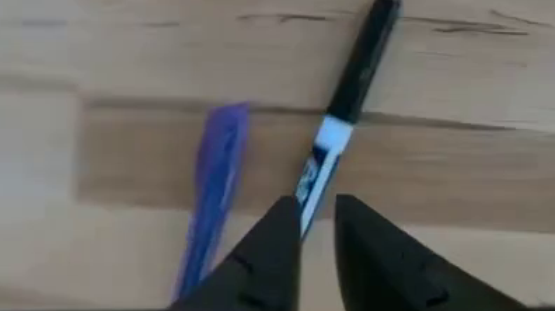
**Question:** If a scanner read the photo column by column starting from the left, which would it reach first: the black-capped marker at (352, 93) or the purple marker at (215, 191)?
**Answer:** the purple marker

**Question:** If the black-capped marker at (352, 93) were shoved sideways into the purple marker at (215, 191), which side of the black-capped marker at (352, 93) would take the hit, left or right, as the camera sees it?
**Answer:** left

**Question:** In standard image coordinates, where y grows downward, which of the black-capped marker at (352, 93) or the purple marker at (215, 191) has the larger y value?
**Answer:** the purple marker

